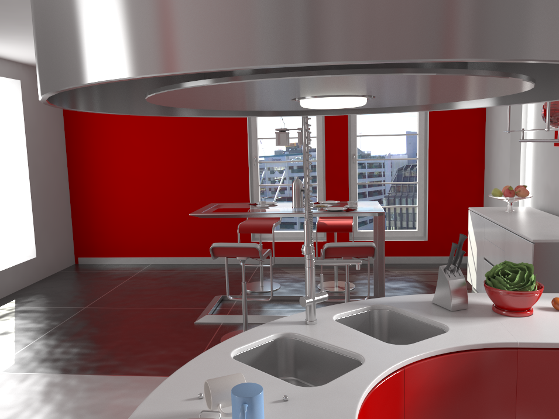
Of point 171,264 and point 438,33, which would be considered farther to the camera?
point 171,264

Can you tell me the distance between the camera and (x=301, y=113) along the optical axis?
3.08 feet

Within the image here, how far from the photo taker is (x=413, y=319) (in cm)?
216

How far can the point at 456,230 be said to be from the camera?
6625 millimetres

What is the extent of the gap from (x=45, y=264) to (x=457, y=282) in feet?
18.7

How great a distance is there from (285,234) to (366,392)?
18.0ft

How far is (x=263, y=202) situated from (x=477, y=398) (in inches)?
128

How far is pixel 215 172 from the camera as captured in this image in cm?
687

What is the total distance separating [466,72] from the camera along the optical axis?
426 mm

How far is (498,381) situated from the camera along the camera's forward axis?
6.09ft

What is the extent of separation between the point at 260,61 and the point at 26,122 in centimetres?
664

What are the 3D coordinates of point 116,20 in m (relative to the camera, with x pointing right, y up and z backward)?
(-0.11, 0.13, -0.35)

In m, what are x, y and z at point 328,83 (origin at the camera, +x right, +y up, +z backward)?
(0.04, 0.11, -0.46)

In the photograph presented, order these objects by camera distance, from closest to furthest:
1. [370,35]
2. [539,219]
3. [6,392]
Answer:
[370,35], [6,392], [539,219]

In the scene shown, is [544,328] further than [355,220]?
No

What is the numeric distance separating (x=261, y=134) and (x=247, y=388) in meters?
5.75

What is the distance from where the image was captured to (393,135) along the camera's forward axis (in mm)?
6674

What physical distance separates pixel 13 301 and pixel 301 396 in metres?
5.00

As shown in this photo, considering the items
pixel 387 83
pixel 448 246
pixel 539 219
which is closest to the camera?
pixel 387 83

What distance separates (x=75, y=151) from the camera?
277 inches

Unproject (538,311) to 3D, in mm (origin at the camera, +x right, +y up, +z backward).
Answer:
(1081, -423, -2156)

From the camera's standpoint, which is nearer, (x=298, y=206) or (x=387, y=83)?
(x=387, y=83)

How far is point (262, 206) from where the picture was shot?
492 cm
